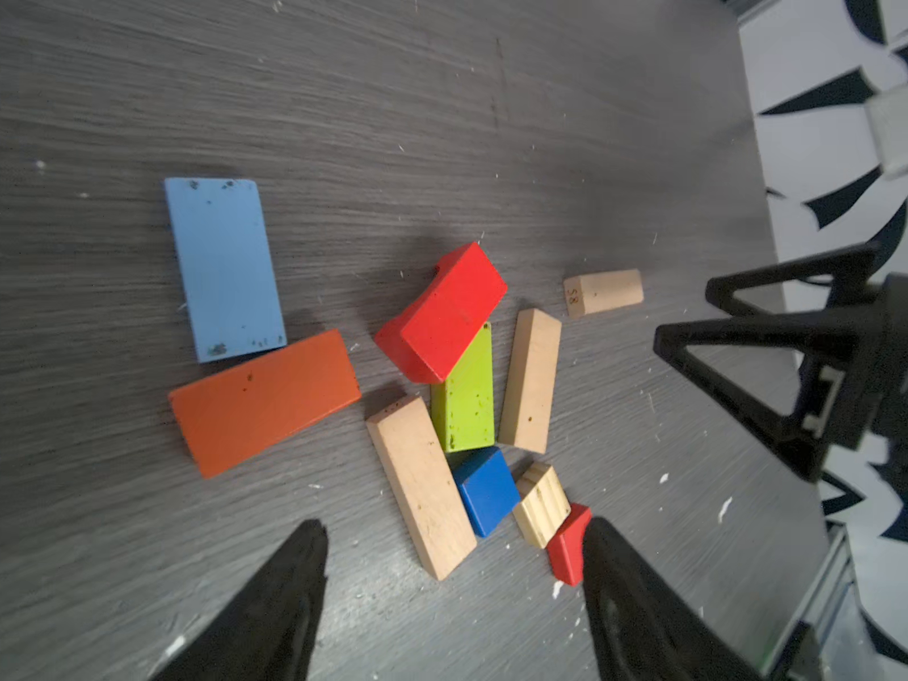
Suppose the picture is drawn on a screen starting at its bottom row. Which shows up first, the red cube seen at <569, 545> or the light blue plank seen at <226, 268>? The red cube
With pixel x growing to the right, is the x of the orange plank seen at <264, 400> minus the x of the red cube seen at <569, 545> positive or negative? Negative
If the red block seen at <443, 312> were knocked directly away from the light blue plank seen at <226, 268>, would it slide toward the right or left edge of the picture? Right
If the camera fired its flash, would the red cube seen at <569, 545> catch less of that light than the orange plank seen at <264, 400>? Yes
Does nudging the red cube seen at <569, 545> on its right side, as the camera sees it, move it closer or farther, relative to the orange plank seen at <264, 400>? Closer
